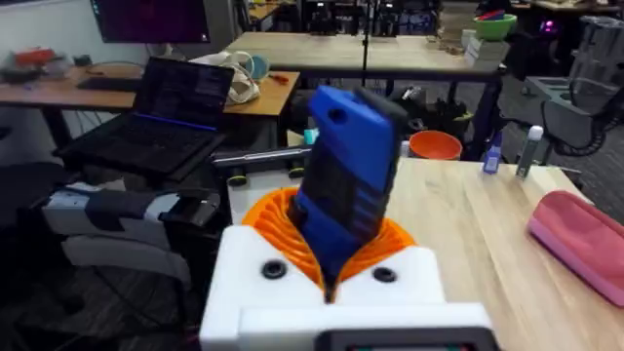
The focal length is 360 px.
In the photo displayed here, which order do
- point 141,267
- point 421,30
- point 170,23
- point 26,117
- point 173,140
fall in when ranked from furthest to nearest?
1. point 421,30
2. point 26,117
3. point 170,23
4. point 173,140
5. point 141,267

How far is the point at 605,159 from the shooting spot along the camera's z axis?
2.65 metres

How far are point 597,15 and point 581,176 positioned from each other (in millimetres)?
2698

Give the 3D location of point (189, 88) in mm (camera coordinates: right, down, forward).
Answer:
(-388, -251, 1091)

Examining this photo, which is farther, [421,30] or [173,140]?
[421,30]

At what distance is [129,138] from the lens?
3.330 ft

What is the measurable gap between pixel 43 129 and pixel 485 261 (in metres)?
2.48

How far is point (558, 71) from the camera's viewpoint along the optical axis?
161.63 inches

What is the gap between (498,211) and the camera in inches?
30.97

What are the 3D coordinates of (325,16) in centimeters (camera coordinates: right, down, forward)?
(7.0, -122.3, 282.6)

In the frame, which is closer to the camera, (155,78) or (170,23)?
(155,78)

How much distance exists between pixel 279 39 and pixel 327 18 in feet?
1.57

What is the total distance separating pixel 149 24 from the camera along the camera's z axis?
1830 millimetres

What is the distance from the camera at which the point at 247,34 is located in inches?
108.15

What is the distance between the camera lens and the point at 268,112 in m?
1.46

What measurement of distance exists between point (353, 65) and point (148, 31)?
1122 mm

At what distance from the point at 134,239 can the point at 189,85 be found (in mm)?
709

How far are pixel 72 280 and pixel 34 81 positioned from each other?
41.22 inches

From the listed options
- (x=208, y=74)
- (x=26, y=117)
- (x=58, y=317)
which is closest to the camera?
(x=208, y=74)

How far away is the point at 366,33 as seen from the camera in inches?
84.23

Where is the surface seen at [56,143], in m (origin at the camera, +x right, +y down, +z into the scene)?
(-1.618, -0.164, 2.213)

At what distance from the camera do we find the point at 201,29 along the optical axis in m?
1.81

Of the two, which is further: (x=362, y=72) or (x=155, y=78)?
(x=362, y=72)
